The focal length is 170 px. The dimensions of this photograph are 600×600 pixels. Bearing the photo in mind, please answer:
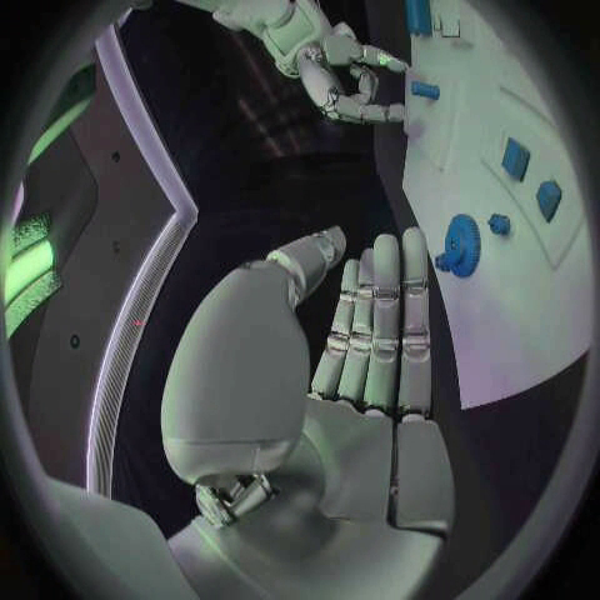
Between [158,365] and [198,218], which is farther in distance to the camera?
[198,218]

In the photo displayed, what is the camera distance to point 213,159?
3.668 feet

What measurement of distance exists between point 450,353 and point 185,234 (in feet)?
5.627

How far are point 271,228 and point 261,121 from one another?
0.614m

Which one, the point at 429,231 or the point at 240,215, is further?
the point at 240,215

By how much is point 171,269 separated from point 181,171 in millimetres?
814

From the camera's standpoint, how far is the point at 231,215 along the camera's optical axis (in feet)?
3.798

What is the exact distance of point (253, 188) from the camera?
4.034ft

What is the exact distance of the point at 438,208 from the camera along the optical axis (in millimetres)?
197

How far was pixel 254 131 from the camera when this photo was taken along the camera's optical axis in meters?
0.923

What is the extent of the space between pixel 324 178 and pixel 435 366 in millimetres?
1071

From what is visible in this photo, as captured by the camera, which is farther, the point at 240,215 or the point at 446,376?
the point at 240,215

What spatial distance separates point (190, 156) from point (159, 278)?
0.896 meters

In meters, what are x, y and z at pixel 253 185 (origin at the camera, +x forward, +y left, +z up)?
(1.260, 0.407, 0.765)

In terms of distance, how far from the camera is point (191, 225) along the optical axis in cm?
129.2

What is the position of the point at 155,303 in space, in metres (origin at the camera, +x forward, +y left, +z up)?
(1.041, 1.152, -0.020)

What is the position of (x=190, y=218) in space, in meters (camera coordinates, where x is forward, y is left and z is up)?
(1.286, 1.017, 0.600)

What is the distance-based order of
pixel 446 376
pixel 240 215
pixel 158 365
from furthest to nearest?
pixel 240 215 > pixel 158 365 > pixel 446 376

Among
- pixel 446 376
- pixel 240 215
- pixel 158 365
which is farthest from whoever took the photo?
pixel 240 215

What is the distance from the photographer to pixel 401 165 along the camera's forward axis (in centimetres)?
32.1

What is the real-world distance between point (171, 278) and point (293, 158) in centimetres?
117.1

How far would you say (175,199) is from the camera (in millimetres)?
1188

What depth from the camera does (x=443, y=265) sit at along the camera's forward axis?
183mm
